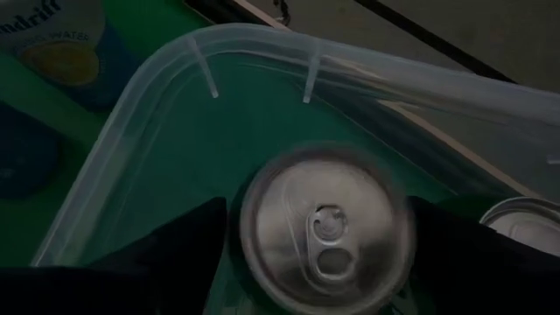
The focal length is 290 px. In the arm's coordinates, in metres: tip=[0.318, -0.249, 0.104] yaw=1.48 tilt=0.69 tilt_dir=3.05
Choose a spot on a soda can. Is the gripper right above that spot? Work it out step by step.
Soda can: at (323, 229)
Where the gripper would land: (307, 206)
Gap right in the image ≈ 0.002 m
Gap up in the image ≈ -0.011 m
Image right, in the arm's axes = (cos(yaw), sin(yaw)) = (cos(1.48), sin(1.48)) = (0.091, 0.996)
Image up, in the arm's axes = (-sin(yaw), cos(yaw)) = (-0.996, 0.091)
Move = gap right × image right + gap up × image up = 0.002 × (0.091, 0.996) + (-0.011) × (-0.996, 0.091) = (0.011, 0.001) m
Target = tip + move = (0.318, -0.249) + (0.011, 0.001) = (0.329, -0.248) m
Length of the move = √(0.011² + 0.001²) = 0.011 m
Lined up (within 0.02 m)? 0.011 < 0.02, so yes
